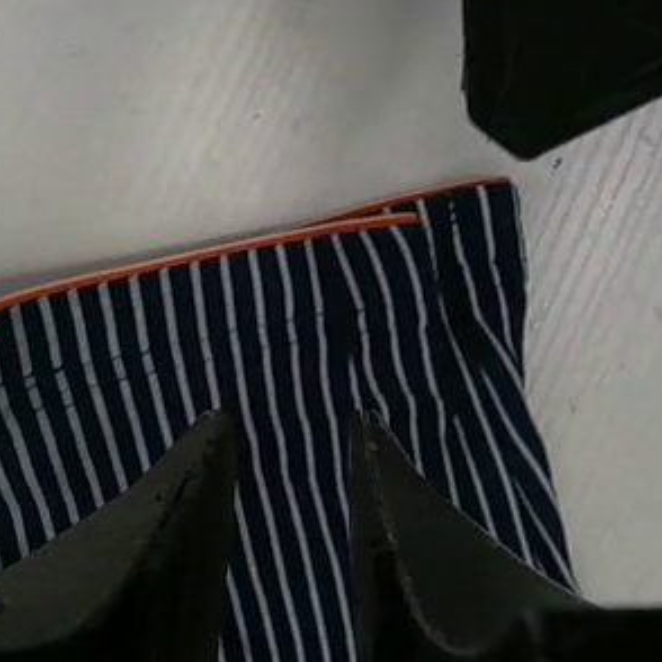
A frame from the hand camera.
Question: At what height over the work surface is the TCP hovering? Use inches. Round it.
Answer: 2 inches

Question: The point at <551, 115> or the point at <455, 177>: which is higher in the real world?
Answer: The point at <551, 115>

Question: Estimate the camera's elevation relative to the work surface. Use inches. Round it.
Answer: 8 inches

